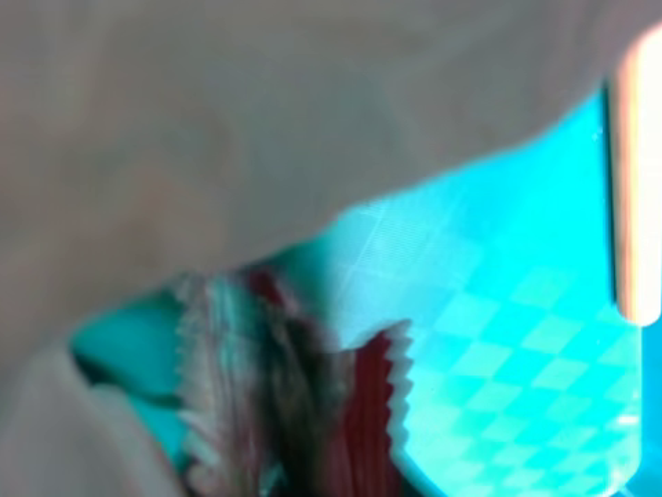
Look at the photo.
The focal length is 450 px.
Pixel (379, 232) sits 8.7 centimeters from the camera.
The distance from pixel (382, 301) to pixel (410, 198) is 2.6 centimeters.
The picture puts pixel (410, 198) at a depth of 8.3 centimeters.
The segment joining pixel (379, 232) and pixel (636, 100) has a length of 4.5 centimeters.
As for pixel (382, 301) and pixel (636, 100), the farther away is pixel (382, 301).
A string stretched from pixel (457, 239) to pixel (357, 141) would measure 3.0 centimeters.
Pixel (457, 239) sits 9.1 centimeters from the camera.
